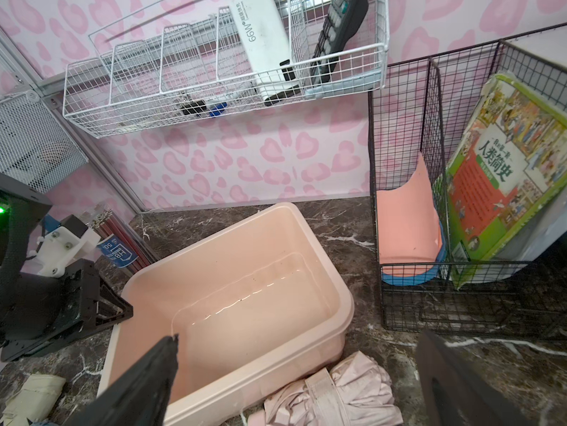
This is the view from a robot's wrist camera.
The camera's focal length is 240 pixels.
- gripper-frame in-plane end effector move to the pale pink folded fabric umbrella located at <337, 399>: right by 5.5 centimeters and down by 20.9 centimeters
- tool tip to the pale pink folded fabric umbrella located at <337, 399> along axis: 9.4 centimeters
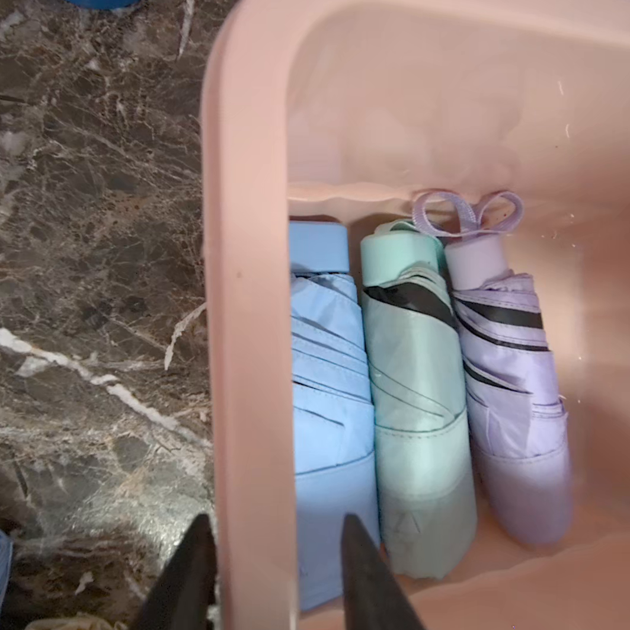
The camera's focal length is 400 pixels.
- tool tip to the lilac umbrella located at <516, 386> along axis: 9.7 centimeters
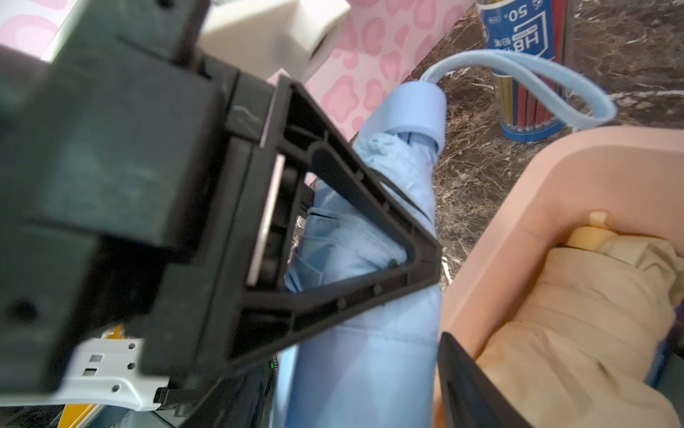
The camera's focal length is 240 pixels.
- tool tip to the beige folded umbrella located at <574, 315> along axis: 4.0 centimeters
